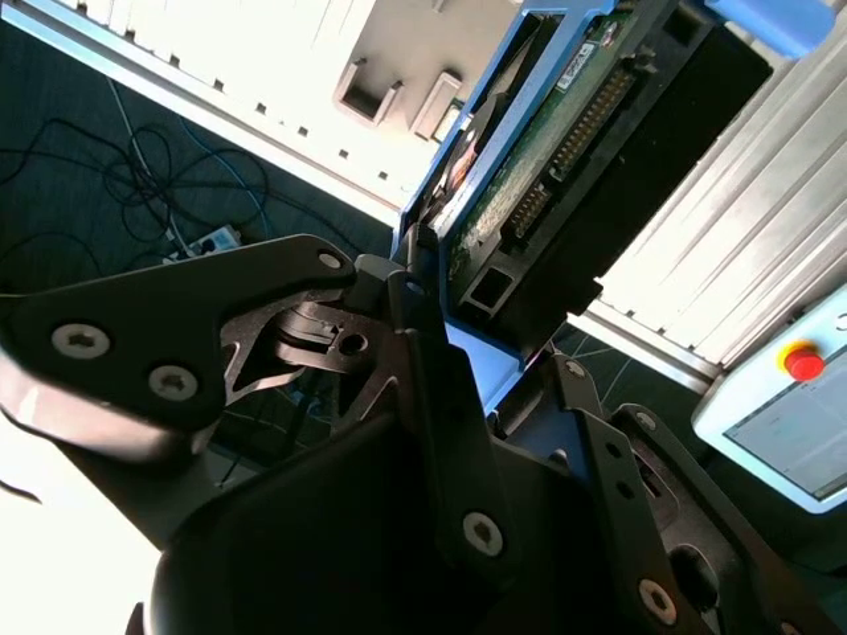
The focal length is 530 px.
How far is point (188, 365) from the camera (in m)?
0.072
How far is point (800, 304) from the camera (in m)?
0.506
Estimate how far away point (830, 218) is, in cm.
46.6
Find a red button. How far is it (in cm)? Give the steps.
Pixel: (803, 364)
Opposite edges: (792, 376), (815, 353)
Span in the image = sqrt((815 - 792)^2 + (376 - 353)^2) = 33 px
True span: about 2.9 cm
Depth = focal length * true span / span in the image = 530 * 2.9 / 33 = 46.6 cm
